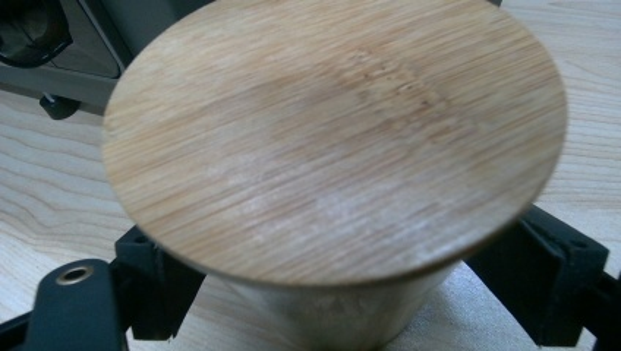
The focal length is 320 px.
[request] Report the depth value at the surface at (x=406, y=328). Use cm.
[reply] 10.6 centimeters or so.
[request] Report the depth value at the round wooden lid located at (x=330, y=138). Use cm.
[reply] 4.1 centimeters or so.
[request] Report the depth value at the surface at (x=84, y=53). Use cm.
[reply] 12.0 centimeters or so.
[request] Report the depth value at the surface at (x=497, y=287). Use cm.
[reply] 7.6 centimeters or so.
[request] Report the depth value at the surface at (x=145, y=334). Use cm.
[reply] 6.7 centimeters or so.
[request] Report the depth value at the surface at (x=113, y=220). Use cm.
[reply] 14.3 centimeters or so.
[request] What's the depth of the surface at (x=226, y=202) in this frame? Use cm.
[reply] It's roughly 3.7 centimeters from the lens.
